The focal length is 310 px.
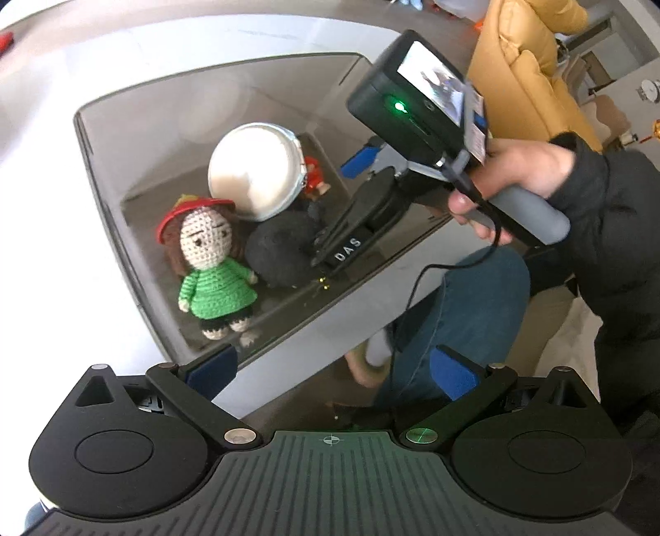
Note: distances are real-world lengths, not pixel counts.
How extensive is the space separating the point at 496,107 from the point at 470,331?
0.850m

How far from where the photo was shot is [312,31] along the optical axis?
439mm

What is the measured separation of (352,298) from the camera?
34.0 centimetres

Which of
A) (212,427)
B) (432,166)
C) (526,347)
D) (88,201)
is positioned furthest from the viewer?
(526,347)

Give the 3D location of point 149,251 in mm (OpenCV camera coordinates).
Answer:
(-168, -20, 253)

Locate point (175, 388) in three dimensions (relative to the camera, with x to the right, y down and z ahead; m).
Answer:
(-0.045, 0.034, 0.078)

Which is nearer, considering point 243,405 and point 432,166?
point 432,166

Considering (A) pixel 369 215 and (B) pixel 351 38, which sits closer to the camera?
(A) pixel 369 215

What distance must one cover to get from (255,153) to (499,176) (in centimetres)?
19.5

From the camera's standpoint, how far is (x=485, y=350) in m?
0.361

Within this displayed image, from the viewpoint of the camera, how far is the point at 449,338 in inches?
14.66

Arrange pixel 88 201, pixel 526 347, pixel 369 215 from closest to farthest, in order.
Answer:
pixel 369 215 < pixel 88 201 < pixel 526 347

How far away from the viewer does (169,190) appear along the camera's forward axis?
0.273 metres

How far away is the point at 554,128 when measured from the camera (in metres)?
0.655

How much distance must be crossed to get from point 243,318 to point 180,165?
17.0 cm

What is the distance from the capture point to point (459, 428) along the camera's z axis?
0.205ft

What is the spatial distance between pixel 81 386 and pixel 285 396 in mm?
239

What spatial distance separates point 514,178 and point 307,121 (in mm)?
282

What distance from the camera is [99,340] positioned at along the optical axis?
21.3cm

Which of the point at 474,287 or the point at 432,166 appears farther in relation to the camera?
the point at 474,287

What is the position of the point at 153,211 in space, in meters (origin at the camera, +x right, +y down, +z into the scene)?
(-0.171, -0.060, 0.261)

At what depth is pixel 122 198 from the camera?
24.8cm

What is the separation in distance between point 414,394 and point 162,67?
55.0 centimetres
